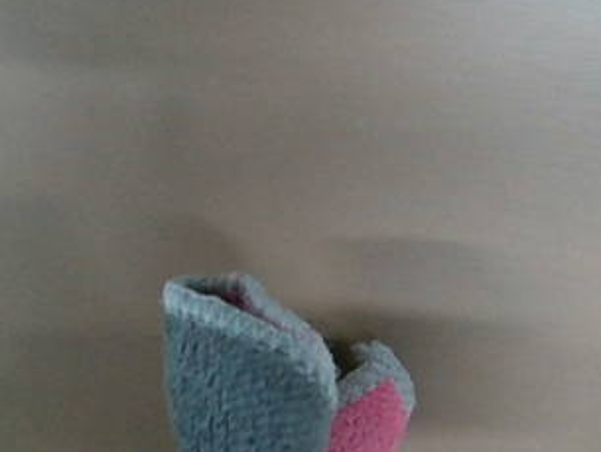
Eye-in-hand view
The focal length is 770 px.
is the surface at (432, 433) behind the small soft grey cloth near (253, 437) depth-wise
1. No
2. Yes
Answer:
2.
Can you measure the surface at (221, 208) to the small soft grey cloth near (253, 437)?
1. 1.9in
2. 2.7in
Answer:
2.
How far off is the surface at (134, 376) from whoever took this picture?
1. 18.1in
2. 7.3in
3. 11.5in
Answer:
2.
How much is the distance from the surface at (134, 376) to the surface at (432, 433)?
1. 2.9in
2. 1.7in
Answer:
1.
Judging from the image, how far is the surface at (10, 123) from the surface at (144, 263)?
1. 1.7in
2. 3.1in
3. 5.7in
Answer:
1.
